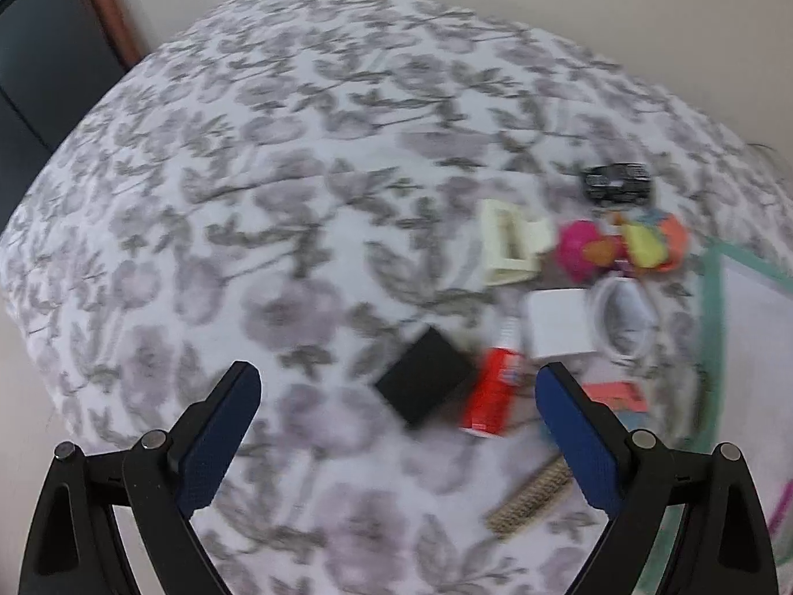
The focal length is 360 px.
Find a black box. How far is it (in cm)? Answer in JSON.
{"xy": [422, 384], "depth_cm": 18.5}
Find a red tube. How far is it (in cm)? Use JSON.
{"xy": [493, 399], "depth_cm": 18.4}
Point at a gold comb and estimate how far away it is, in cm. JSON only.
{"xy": [529, 500], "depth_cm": 16.3}
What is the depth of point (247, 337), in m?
0.226
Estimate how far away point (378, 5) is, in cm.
42.3
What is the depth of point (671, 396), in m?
0.190
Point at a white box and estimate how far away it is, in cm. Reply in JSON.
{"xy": [558, 324], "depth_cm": 19.6}
